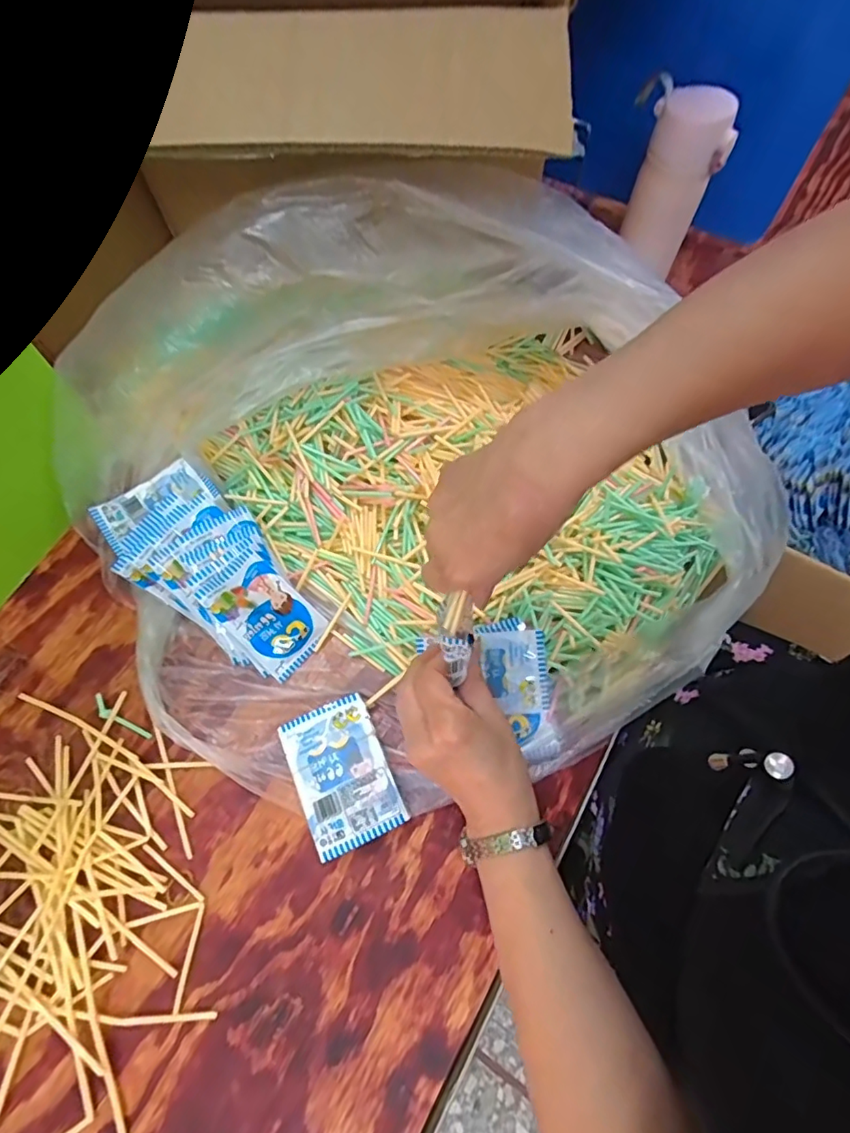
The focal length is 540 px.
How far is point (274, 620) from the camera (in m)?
0.446
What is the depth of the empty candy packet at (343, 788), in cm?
41.4
